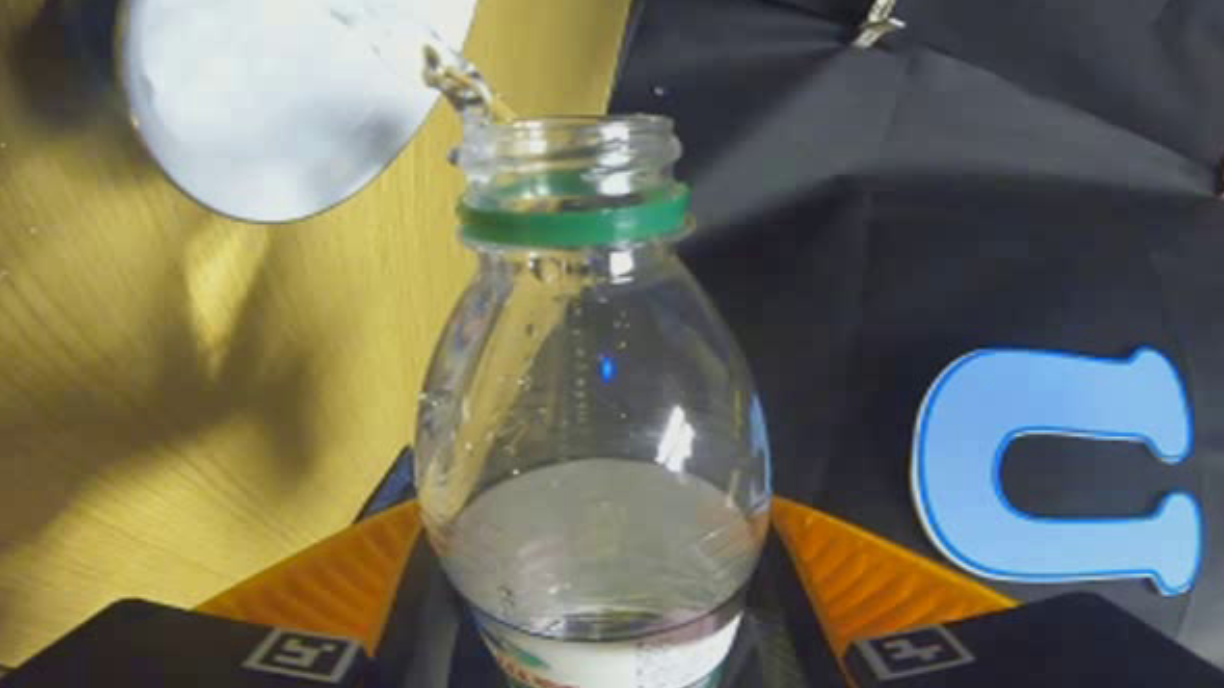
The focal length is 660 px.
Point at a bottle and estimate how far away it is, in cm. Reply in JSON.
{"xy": [591, 456], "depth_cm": 8.8}
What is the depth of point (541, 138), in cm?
8.1
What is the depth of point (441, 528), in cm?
9.6
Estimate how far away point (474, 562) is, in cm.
9.4
